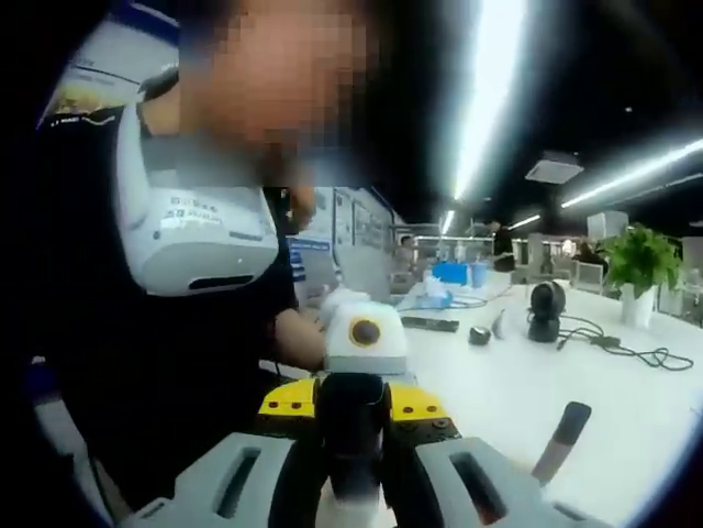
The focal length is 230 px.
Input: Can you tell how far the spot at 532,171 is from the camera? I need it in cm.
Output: 271.2 centimetres
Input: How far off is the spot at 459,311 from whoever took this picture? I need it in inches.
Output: 29.7 inches
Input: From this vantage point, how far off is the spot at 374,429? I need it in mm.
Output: 85 millimetres
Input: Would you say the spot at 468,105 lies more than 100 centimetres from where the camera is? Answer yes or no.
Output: yes
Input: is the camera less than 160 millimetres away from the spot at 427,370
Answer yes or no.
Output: no
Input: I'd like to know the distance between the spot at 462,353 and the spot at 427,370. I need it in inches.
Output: 4.0 inches
